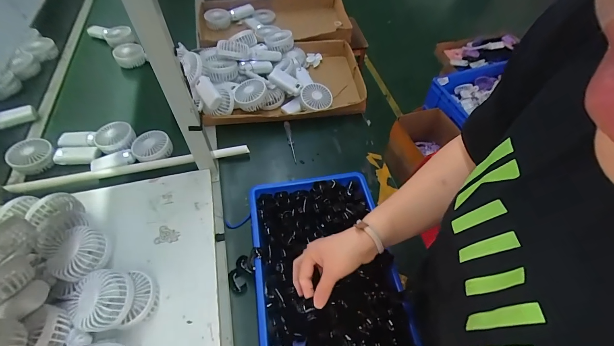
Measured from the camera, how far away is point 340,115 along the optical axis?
83.2 cm

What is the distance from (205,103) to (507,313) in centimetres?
73.2

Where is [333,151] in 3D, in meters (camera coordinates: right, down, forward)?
(0.070, -0.055, 0.791)

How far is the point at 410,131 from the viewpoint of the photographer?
1.56 m

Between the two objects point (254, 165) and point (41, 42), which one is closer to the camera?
point (254, 165)

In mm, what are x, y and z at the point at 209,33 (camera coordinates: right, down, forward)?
(-345, -491, 1066)

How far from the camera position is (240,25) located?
111.4 cm

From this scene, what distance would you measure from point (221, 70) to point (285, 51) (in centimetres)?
22.7

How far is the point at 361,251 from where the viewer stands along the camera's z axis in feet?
1.37

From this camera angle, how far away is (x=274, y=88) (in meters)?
0.82

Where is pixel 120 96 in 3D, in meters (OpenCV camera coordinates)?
(-0.797, -0.328, 1.293)

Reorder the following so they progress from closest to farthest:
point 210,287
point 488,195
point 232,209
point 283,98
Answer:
point 488,195 < point 210,287 < point 232,209 < point 283,98

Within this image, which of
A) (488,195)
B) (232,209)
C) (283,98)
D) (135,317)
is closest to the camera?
(488,195)

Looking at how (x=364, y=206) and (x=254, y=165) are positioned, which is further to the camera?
(x=254, y=165)

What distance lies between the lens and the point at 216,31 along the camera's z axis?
1077mm

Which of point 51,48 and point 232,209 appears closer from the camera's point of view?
point 232,209

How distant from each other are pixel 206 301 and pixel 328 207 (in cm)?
27.9

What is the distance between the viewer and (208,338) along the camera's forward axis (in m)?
0.50

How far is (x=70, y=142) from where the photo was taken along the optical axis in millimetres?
730

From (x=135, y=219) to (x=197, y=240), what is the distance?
0.13 metres

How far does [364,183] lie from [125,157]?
0.56 metres

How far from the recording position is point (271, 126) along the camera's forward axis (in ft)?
2.64

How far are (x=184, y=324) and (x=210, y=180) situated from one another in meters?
0.29
